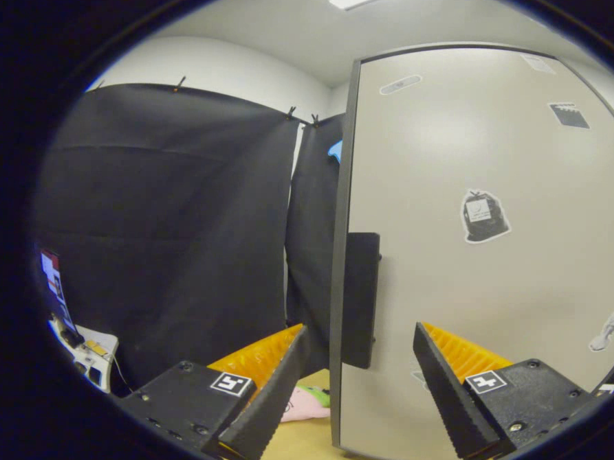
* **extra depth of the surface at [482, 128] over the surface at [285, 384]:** 0.05 meters
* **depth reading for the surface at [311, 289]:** 1.02 meters
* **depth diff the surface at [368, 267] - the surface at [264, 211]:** -0.81 meters
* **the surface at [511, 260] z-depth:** 0.12 meters
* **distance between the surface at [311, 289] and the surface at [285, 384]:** 0.97 meters
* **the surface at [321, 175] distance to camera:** 1.16 meters
